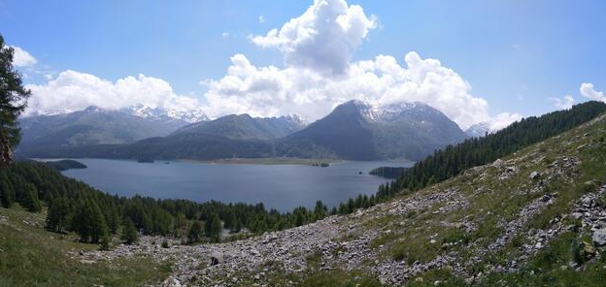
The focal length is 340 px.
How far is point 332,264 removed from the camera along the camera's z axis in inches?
994

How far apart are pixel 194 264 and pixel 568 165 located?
1341 inches

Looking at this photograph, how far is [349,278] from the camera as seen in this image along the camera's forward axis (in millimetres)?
21156

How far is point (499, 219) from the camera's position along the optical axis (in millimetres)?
20695

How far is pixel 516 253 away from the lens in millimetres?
15848

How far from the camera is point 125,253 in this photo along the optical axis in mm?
44122

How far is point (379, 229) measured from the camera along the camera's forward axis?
31.5 meters

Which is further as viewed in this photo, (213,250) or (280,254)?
(213,250)

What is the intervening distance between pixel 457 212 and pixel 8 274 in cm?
3028

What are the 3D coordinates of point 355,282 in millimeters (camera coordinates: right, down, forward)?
(3135, 8265, 20128)

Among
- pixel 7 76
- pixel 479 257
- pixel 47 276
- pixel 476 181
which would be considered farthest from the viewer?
pixel 476 181

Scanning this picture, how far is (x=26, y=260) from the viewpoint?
2295cm

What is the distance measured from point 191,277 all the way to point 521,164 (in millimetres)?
33750

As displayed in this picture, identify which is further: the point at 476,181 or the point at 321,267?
the point at 476,181

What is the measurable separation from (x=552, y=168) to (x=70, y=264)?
1553 inches

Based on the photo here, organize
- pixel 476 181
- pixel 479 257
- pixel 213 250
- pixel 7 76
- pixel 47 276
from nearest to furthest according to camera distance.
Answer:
pixel 479 257 → pixel 47 276 → pixel 7 76 → pixel 476 181 → pixel 213 250

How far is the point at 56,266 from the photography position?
25.4 m

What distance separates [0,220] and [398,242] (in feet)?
147

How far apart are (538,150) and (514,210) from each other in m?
25.5

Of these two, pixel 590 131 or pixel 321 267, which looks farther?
pixel 590 131

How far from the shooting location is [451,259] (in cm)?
1836

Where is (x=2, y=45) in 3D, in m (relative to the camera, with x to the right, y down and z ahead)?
(-23.60, -7.74, 26.41)

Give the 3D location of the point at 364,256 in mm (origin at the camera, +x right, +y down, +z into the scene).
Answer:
(4488, 8242, 24734)
